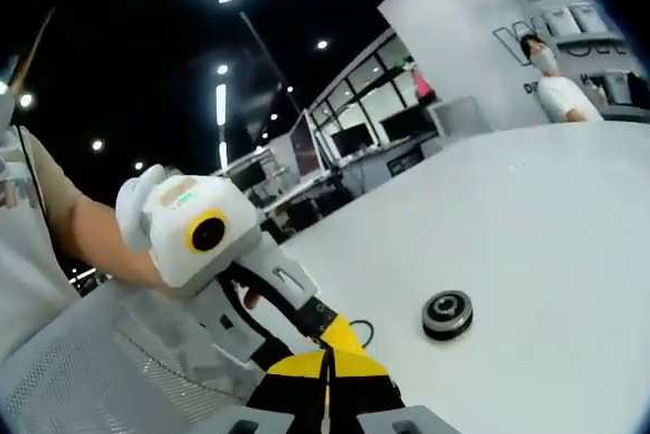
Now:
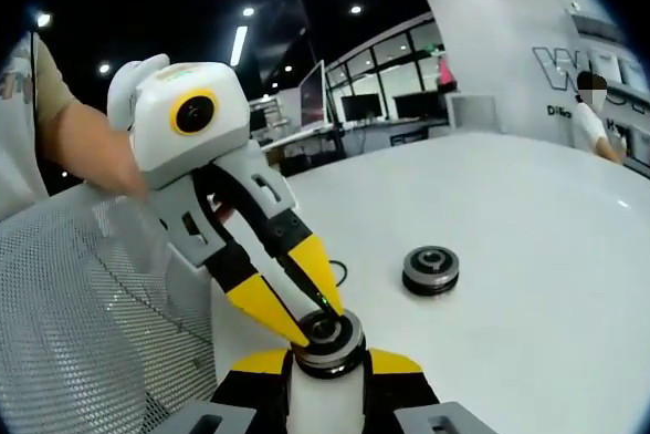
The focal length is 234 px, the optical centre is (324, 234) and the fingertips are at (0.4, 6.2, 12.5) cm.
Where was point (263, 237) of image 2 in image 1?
[294, 323]
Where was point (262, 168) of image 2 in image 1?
[279, 261]
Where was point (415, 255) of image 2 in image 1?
[430, 305]
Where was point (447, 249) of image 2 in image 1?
[457, 291]
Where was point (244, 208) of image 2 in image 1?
[271, 298]
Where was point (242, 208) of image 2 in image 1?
[269, 297]
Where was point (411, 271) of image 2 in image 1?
[430, 322]
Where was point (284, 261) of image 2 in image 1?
[318, 341]
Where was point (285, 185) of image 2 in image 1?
[304, 272]
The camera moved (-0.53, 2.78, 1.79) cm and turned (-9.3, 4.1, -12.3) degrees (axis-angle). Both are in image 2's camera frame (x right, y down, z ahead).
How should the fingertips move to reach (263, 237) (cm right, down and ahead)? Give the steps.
In image 1: (294, 323)
Lens distortion: too large to triangulate
Depth ~ 13.4 cm
Right of the camera = (x - centre x) * depth / focal length = (263 - 324) * 13.4 / 234 = -3.5 cm
Down from the camera = (y - centre y) * depth / focal length = (237 - 234) * 13.4 / 234 = 0.2 cm
From the fingertips = (right, down, depth) - fingertips = (-3.5, 0.2, 13.4) - (0.4, 6.2, 12.5) = (-3.9, -6.0, 0.9) cm
Between the fingers? no
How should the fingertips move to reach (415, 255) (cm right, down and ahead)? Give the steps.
In image 1: (430, 305)
Lens distortion: too large to triangulate
Depth ~ 16.5 cm
Right of the camera ~ 6.8 cm
Down from the camera ~ 1.5 cm
From the fingertips = (right, down, depth) - fingertips = (6.8, 1.5, 16.5) - (0.4, 6.2, 12.5) = (6.4, -4.7, 4.0) cm
Between the fingers? no
